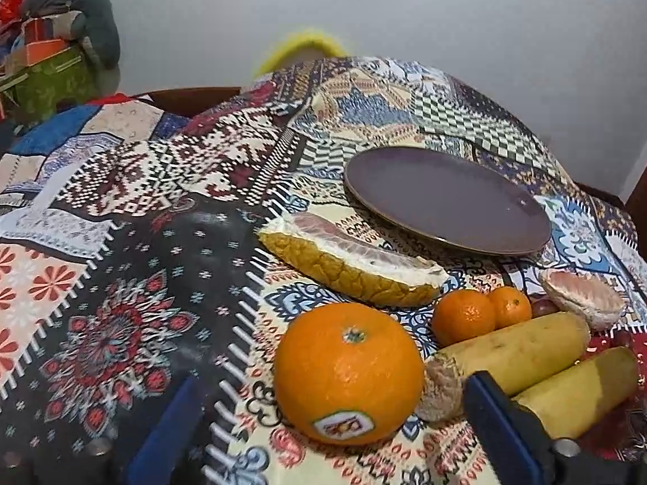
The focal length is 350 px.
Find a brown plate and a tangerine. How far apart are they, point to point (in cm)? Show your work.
Brown plate: at (447, 199), depth ≈ 31.3 cm
Tangerine: at (346, 367), depth ≈ 11.9 cm
Offset across the image ≈ 14.8 cm
Depth offset = 31.3 - 11.9 = 19.4 cm
Total distance = sqrt(offset across the image^2 + depth offset^2) = sqrt(14.8^2 + 19.4^2) = 24.4 cm
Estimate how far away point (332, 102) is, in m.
0.444
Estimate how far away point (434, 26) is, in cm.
112.7
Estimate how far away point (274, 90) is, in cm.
55.4
